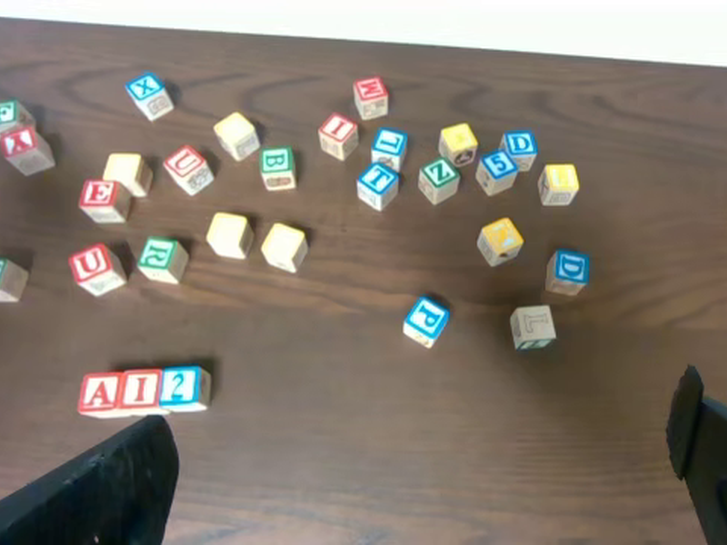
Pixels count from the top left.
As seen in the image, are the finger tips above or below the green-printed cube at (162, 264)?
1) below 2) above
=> 1
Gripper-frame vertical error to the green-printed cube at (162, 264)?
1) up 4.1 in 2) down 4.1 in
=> 2
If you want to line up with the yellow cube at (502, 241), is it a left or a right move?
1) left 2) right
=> 2
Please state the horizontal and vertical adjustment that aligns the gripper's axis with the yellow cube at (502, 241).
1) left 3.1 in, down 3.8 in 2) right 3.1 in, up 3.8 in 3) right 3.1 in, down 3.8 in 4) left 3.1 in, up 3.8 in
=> 3
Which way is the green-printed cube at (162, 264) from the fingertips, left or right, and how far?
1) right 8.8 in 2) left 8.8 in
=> 2
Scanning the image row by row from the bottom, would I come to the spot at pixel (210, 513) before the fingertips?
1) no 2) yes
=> 2
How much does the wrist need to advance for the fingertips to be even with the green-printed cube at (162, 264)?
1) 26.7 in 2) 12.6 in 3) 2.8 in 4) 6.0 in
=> 2
